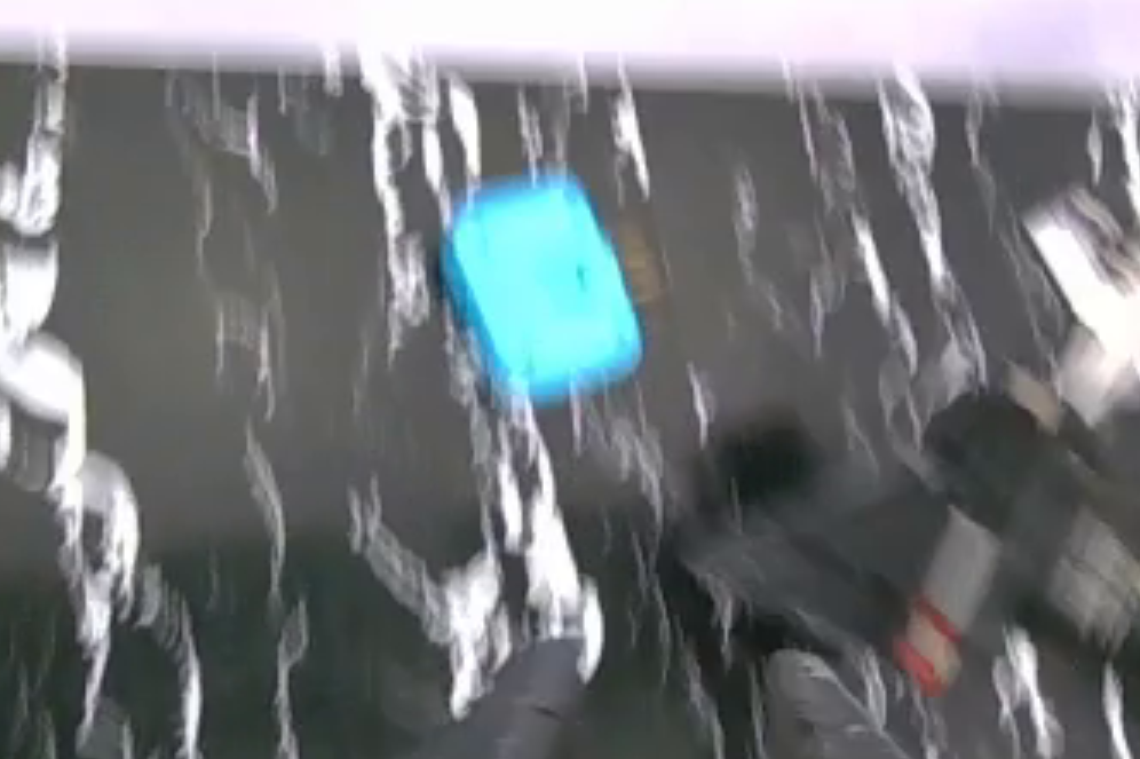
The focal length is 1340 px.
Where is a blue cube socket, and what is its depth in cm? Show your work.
Location: (530, 266)
Edge pixels: (463, 313), (616, 262)
Span in pixels = sqrt((616 - 463)^2 + (313 - 262)^2) = 161 px
Real span ≈ 5.8 cm
Distance = focal length * real span / span in pixels = 1340 * 5.8 / 161 = 48.3 cm
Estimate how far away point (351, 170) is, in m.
0.45
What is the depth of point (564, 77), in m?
0.49
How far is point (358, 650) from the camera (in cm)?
41.2
